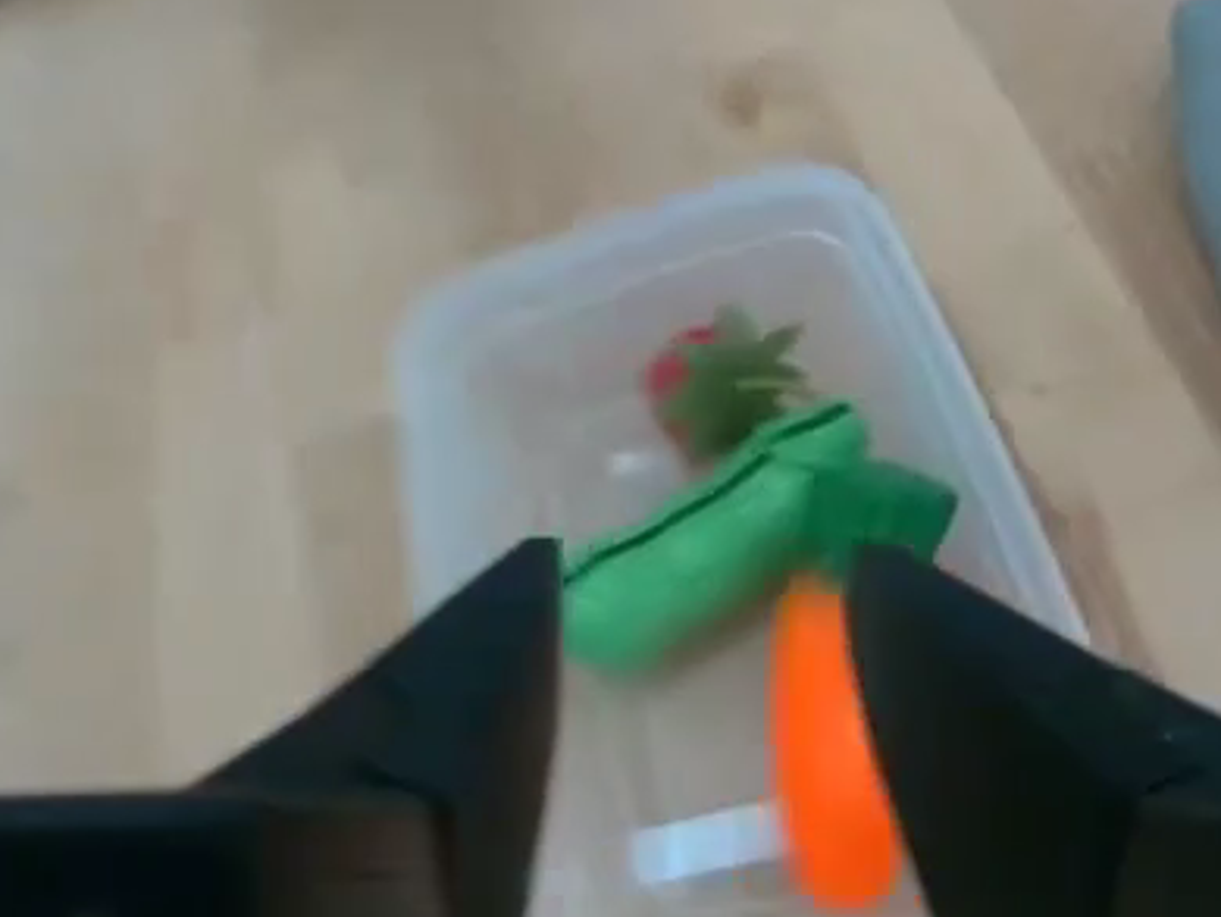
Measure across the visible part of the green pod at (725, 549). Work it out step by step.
Physical size ≈ 2.9 cm
Endpoints: (687, 493), (757, 597)
Size in the image = √((757 - 687)² + (597 - 493)²) = 125 px
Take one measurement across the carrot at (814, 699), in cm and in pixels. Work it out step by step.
Physical size ≈ 6.7 cm
Endpoints: (791, 583), (856, 908)
Size in the image = √((856 - 791)² + (908 - 583)²) = 331 px
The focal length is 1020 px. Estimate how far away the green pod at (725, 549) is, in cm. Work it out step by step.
Distance = focal length · physical size / size in the image = 1020 · 2.9 / 125 = 23.7 cm
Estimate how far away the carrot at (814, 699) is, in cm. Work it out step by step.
Distance = focal length · physical size / size in the image = 1020 · 6.7 / 331 = 20.6 cm
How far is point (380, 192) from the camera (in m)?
0.344
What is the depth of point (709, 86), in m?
0.330
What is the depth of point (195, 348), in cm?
33.3
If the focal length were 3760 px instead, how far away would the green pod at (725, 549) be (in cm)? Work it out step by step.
Distance = focal length · physical size / size in the image = 3760 · 2.9 / 125 = 87.2 cm
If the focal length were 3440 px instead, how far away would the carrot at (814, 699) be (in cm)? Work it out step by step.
Distance = focal length · physical size / size in the image = 3440 · 6.7 / 331 = 69.6 cm
